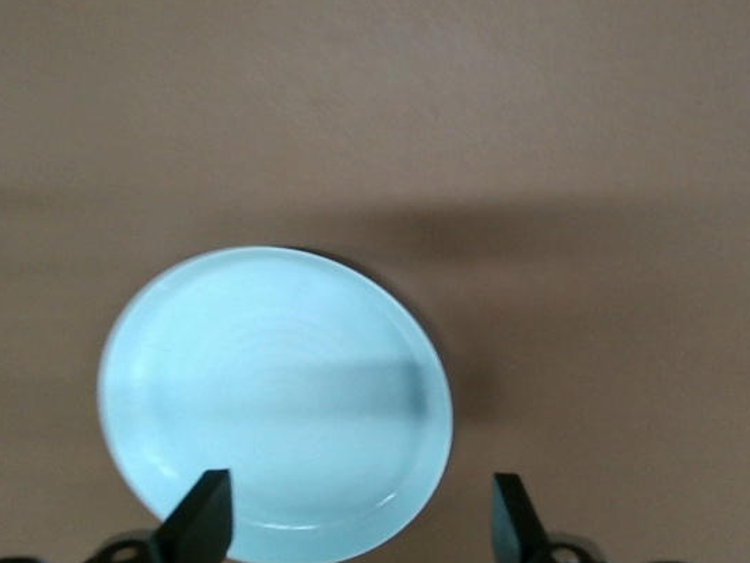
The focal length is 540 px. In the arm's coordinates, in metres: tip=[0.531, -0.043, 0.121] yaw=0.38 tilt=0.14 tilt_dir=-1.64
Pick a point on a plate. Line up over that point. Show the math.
Plate: pixel (266, 364)
Going straight down, the gripper lands at: (393, 354)
Error right in the image ≈ -0.069 m
Error up in the image ≈ -0.007 m
Image right, in the arm's axes = (cos(yaw), sin(yaw)) = (cos(0.38), sin(0.38)) = (0.929, 0.371)
Image up, in the arm's axes = (-sin(yaw), cos(yaw)) = (-0.371, 0.929)
Move = error right × image right + error up × image up = -0.069 × (0.929, 0.371) + (-0.007) × (-0.371, 0.929) = (-0.062, -0.032) m
Target = tip + move = (0.531, -0.043) + (-0.062, -0.032) = (0.469, -0.075) m
Distance to move = √((-0.062)² + (-0.032)²) = 0.070 m
Lined up before the move (within 0.02 m)? 0.070 ≥ 0.02, so no
